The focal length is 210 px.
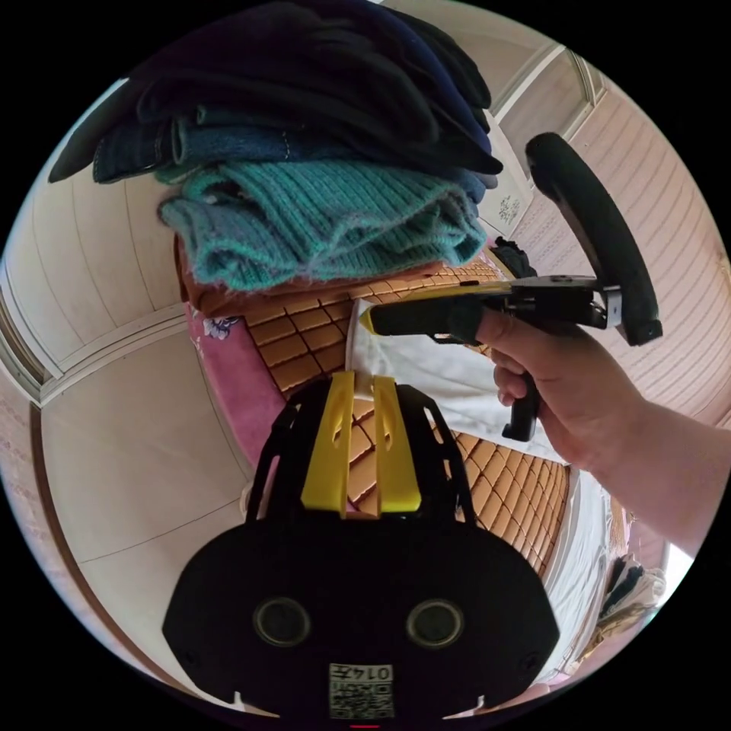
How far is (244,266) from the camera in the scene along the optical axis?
95 mm

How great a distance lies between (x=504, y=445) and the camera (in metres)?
0.280

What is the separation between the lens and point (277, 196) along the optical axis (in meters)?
0.093

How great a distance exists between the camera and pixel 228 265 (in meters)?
0.086

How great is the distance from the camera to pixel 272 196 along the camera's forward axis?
0.092 metres
